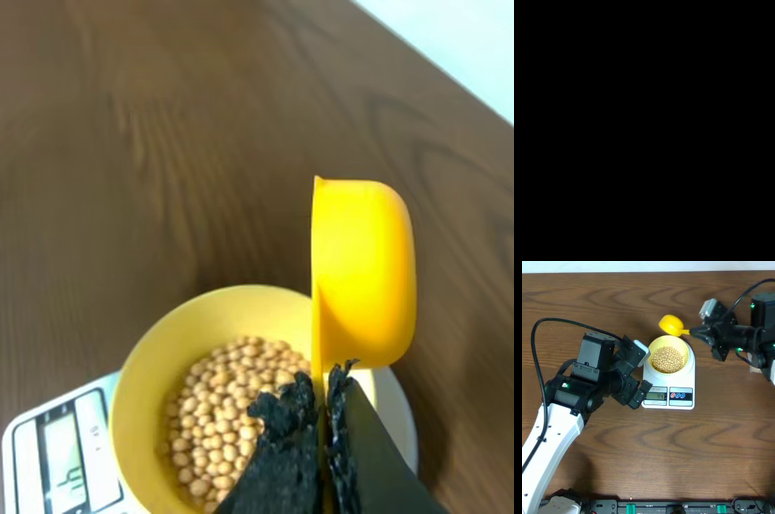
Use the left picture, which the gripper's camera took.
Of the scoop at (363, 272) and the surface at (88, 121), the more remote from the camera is the surface at (88, 121).
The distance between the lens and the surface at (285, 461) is 0.069 m.
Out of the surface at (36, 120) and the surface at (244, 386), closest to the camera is the surface at (244, 386).
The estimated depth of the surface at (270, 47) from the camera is 0.563 m.
